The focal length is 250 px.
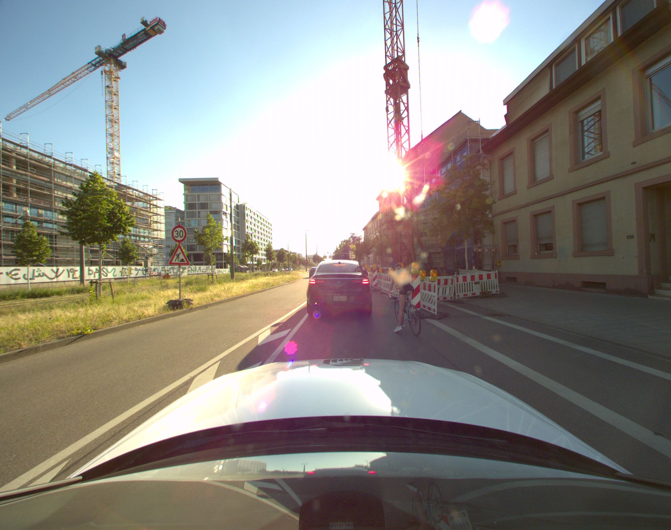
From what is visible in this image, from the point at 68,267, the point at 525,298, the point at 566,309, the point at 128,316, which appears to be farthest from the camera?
the point at 68,267

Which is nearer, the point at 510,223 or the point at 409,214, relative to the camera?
the point at 510,223

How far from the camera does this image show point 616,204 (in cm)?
893

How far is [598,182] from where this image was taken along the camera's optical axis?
9490 mm

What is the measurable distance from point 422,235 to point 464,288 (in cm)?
661

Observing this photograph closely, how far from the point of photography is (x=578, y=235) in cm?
1038

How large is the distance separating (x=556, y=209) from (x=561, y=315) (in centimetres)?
686

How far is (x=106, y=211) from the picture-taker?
37.4 feet

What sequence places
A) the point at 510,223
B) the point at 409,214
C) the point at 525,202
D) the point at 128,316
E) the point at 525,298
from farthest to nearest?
the point at 409,214 > the point at 510,223 > the point at 525,202 > the point at 525,298 > the point at 128,316

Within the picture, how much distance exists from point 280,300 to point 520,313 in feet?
28.9

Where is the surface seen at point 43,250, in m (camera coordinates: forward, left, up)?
(21.39, 25.32, 1.11)

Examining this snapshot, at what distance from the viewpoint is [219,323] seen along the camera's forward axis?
22.5 feet

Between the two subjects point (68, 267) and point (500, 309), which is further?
point (68, 267)

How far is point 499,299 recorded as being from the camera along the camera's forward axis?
10.1m

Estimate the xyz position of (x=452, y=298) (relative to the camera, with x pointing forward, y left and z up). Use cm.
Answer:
(1026, -457, -140)

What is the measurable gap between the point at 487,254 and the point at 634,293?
26.7 feet

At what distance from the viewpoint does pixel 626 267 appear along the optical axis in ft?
28.6

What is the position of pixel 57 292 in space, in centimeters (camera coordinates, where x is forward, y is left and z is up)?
(1868, 2102, -215)

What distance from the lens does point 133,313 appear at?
7740 millimetres

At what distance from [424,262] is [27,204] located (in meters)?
55.4

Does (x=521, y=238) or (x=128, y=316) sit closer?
(x=128, y=316)

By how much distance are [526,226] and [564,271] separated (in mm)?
3076

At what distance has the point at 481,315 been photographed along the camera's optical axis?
7.55m
